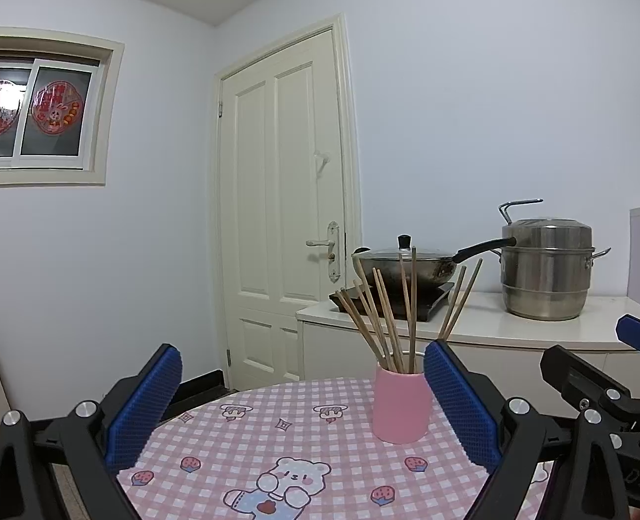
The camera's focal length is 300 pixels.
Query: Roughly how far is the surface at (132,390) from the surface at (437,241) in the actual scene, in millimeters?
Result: 1107 mm
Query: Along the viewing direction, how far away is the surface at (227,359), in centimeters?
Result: 179.2 cm
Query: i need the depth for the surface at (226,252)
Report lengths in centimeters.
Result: 171.6 cm
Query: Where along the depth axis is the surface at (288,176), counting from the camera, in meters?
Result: 1.419 m
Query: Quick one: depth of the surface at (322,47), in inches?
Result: 48.7 in
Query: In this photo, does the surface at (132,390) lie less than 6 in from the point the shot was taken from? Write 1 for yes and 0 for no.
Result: 1
